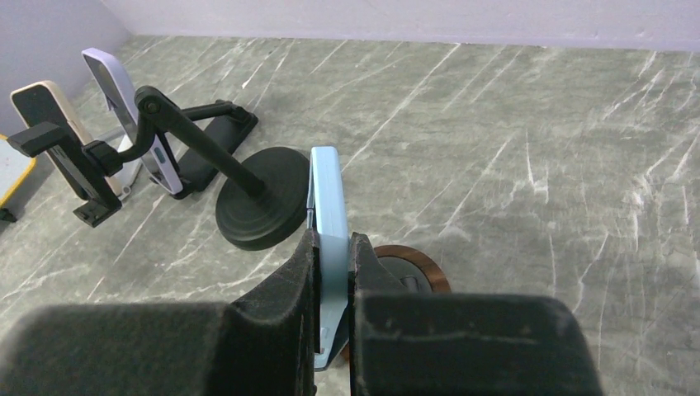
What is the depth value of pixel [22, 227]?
549 mm
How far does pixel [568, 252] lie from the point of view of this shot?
232 mm
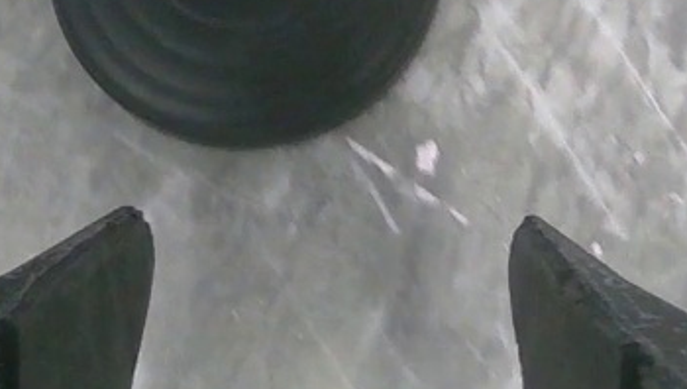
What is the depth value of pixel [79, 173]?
242 mm
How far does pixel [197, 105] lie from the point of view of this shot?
228 mm
